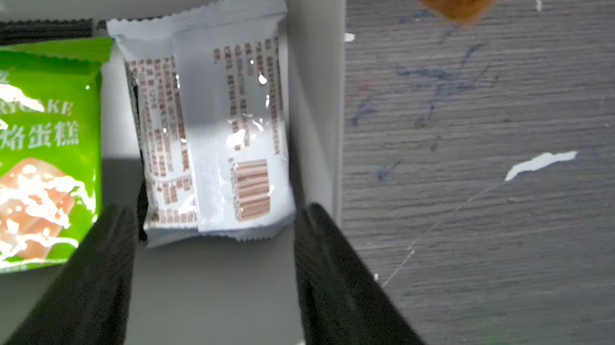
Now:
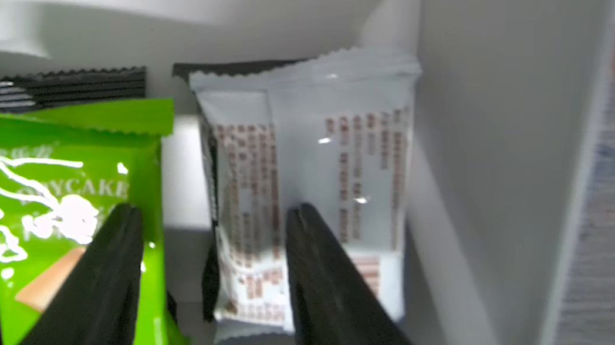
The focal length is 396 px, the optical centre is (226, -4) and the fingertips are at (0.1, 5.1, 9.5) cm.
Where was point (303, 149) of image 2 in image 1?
[198, 74]
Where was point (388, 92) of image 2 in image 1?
[262, 27]
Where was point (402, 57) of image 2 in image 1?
[274, 1]
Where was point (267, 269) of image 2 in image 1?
[179, 177]
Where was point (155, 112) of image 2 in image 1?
[96, 46]
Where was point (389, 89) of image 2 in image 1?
[263, 25]
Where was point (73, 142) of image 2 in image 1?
[26, 68]
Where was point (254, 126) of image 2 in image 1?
[159, 59]
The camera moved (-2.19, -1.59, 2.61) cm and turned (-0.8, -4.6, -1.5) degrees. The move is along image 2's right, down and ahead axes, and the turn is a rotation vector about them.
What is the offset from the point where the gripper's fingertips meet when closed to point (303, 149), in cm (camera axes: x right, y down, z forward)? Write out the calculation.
Same point in image 1: (198, 74)
Lens distortion: small
Corrected for the turn = (198, 74) rotated by (0.8, 4.6, 1.5) degrees = (228, 68)
Parallax in y = 68 − 149 = -81 px
Pixels from centre = 68 − (-4) = 72 px
Depth = (focal length × move down − pixels from centre × move ahead) / parallax = (396 × (-1.59) − 72 × 2.61) / (-81) = (-629.64 − 187.92) / (-81) = -817.56 / (-81) = 10.1 cm
Right of the camera ≈ 2.0 cm
Down from the camera ≈ 3.7 cm
Offset = (right, down, depth) − fingertips = (2.0, 3.7, 10.1) − (0.1, 5.1, 9.5) = (1.9, -1.4, 0.6) cm
Is that point where the fingertips would close? maybe
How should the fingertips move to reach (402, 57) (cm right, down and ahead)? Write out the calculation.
Same point in image 1: (274, 1)
Lens distortion: small
Corrected for the turn = (274, 1) rotated by (0.8, 4.6, 1.5) degrees = (307, -3)
Parallax in x = 307 − 402 = -95 px
Pixels from centre = 307 − 226 = 81 px
Depth = (focal length × move right − pixels from centre × move ahead) / parallax = (396 × (-2.19) − 81 × 2.61) / (-95) = (-867.24 − 211.41) / (-95) = -1078.65 / (-95) = 11.4 cm
Right of the camera = (x − centre x) × depth / focal length = (402 − 226) × 11.4 / 396 = 5.1 cm
Down from the camera = (y − centre y) × depth / focal length = (57 − (-4)) × 11.4 / 396 = 1.8 cm
Offset = (right, down, depth) − fingertips = (5.1, 1.8, 11.4) − (0.1, 5.1, 9.5) = (5.0, -3.3, 1.9) cm
Is that point where the fingertips would close? no
